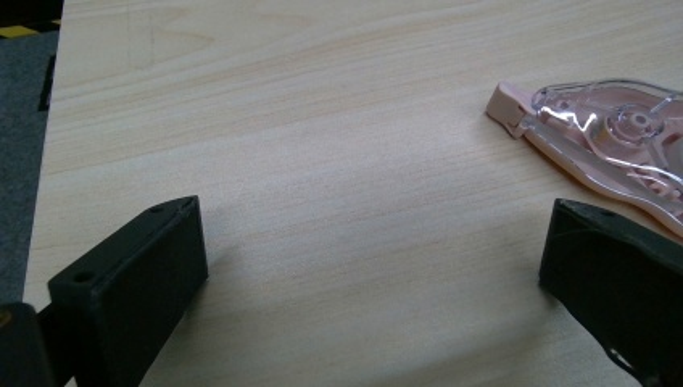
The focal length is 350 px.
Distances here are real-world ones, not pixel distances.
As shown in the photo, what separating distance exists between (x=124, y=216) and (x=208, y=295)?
0.038 m

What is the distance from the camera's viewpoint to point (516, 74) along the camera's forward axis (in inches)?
5.15

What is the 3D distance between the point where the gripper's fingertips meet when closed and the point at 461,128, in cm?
4.4

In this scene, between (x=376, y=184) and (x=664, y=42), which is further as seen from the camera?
(x=664, y=42)

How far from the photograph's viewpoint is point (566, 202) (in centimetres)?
8.0

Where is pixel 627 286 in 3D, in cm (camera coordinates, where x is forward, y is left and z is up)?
(6.5, -5.3, -1.7)

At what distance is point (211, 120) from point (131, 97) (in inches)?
1.33

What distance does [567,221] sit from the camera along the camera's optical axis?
0.077 metres

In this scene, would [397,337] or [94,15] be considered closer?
[397,337]

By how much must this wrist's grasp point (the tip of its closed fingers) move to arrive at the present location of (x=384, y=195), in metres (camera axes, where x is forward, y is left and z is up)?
(-0.005, -0.004, 0.007)

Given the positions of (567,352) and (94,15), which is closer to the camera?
(567,352)

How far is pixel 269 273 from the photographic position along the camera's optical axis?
9.9 centimetres

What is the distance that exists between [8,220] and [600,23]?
937 mm

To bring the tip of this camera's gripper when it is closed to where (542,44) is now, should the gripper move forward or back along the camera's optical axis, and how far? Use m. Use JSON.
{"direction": "forward", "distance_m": 0.024}

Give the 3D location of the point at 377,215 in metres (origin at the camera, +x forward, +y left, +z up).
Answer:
(0.106, -0.011, -0.006)

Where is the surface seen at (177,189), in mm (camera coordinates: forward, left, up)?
(111, 52, 1)

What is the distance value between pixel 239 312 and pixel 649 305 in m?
0.089

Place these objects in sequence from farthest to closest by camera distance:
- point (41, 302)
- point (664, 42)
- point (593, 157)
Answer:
point (664, 42)
point (593, 157)
point (41, 302)

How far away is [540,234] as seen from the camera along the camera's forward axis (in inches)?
4.05

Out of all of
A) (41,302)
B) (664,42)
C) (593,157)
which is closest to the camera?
(41,302)

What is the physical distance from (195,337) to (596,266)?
95 mm

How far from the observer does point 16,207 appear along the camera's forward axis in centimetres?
69.2

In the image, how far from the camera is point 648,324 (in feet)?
0.202

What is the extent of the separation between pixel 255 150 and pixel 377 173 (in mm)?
41

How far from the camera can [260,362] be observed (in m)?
0.089

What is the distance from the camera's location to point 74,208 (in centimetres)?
10.8

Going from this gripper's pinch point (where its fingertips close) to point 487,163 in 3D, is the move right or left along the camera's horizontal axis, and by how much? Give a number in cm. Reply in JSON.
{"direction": "right", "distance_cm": 3.8}
